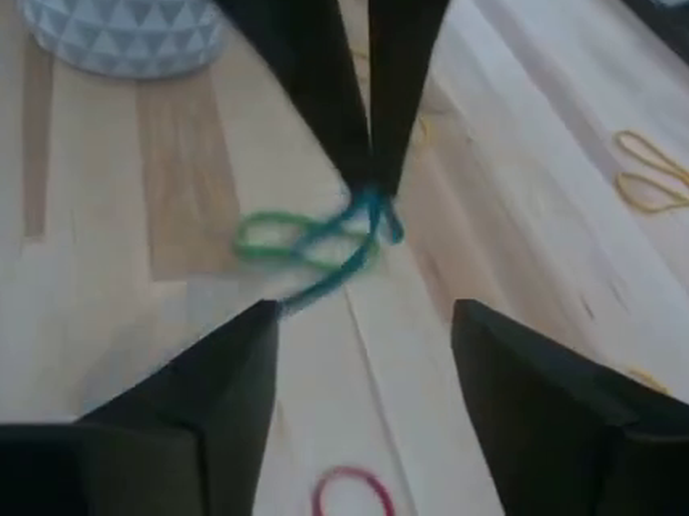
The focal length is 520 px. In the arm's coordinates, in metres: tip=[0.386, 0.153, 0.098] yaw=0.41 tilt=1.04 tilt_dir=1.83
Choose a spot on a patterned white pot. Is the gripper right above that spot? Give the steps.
Patterned white pot: at (116, 15)
Going straight down, the gripper lands at: (268, 459)
Gap right in the image ~ -0.101 m
Gap up in the image ~ 0.200 m
Image right, in the arm's axes = (cos(yaw), sin(yaw)) = (cos(0.41), sin(0.41)) = (0.917, 0.399)
Image up, in the arm's axes = (-sin(yaw), cos(yaw)) = (-0.399, 0.917)
Move = gap right * image right + gap up * image up = -0.101 * (0.917, 0.399) + 0.200 * (-0.399, 0.917) = (-0.172, 0.143) m
Goal = tip + move = (0.386, 0.153) + (-0.172, 0.143) = (0.214, 0.296) m
Distance to move = sqrt((-0.172)**2 + 0.143**2) = 0.224 m
Lined up (within 0.02 m)? 0.224 >= 0.02, so no
